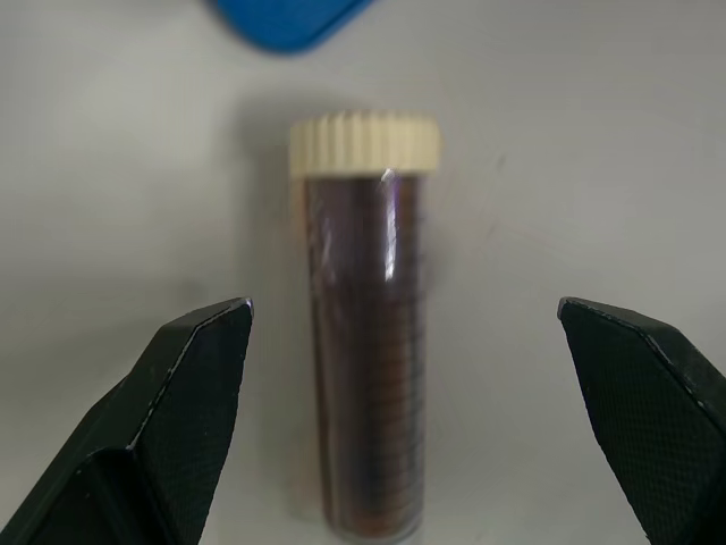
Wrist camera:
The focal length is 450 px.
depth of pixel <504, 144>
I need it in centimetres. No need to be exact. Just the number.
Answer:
12
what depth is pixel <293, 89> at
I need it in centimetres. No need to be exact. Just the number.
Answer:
11
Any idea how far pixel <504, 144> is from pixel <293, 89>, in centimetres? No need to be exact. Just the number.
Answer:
6
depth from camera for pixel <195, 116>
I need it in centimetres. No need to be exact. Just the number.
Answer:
11
